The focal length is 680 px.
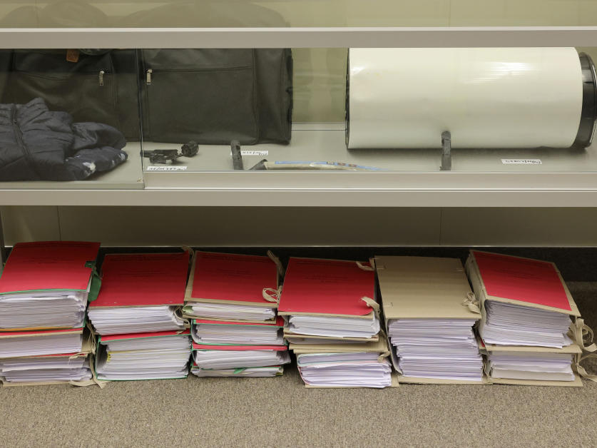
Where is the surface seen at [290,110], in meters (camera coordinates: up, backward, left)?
(0.32, -1.90, 0.02)

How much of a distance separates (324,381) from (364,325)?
220 millimetres

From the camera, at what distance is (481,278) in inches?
83.1

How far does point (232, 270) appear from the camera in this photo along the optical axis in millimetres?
2204

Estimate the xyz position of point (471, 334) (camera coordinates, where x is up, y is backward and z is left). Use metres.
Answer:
(-0.33, -2.04, -0.52)

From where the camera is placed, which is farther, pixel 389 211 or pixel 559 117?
pixel 389 211

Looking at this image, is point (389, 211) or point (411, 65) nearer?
point (411, 65)

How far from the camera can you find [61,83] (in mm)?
1827

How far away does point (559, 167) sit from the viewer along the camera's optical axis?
1893mm

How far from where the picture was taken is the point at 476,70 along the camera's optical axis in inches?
74.0

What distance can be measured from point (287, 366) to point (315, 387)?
15cm

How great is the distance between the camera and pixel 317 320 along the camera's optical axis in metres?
2.02

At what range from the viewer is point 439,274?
223cm

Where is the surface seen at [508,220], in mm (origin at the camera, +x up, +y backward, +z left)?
(12, -2626, -810)

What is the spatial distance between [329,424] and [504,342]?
58 cm

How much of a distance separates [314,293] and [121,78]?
855 mm

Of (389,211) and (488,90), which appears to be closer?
(488,90)

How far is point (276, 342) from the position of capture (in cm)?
208

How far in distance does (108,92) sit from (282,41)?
0.49 meters

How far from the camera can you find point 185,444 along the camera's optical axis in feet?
6.04

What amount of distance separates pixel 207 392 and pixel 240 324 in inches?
9.1
